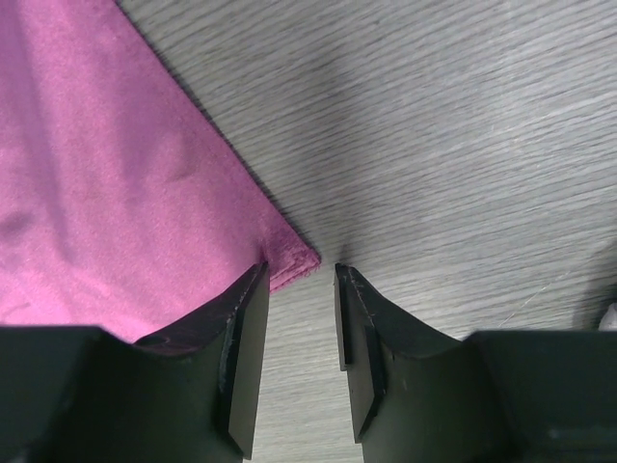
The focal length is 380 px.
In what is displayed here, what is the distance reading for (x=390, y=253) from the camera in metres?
0.15

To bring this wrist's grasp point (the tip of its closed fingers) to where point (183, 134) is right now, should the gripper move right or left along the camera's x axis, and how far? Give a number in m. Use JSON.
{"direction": "left", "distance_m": 0.042}

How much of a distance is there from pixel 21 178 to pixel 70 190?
0.81 inches

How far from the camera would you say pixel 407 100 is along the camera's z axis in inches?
4.65

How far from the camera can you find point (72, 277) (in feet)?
0.58

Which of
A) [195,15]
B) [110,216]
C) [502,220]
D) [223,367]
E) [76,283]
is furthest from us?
[76,283]

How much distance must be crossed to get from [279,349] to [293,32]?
13.9 centimetres

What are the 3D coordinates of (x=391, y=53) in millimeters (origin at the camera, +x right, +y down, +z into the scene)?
(24, -53, 112)

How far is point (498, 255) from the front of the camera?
143 mm

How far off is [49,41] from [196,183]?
6.4cm

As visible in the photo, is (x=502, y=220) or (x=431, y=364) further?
(x=502, y=220)

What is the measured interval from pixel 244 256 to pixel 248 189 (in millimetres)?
31

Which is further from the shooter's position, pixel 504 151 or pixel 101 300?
pixel 101 300

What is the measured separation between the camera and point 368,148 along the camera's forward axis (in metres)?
0.13

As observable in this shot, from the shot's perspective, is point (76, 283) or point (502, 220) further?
point (76, 283)

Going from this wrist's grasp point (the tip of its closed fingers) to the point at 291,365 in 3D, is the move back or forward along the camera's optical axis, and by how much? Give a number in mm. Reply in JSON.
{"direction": "forward", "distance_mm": 41}

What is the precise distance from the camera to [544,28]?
10.4 centimetres

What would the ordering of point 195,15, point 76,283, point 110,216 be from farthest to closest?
point 76,283 > point 110,216 > point 195,15

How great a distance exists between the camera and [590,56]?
0.348ft

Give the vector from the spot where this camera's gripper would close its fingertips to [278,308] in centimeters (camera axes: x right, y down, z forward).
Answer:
(-1.2, 1.7, 2.1)

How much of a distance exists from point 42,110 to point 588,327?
0.751ft

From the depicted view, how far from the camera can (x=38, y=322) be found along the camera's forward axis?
197mm

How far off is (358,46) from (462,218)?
69 mm

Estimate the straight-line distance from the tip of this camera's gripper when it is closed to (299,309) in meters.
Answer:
0.03

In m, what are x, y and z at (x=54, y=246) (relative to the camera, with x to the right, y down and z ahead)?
(-0.115, 0.007, 0.168)

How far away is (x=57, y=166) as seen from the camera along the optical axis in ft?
0.48

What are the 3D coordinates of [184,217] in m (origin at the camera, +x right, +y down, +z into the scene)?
(-0.050, -0.005, 0.151)
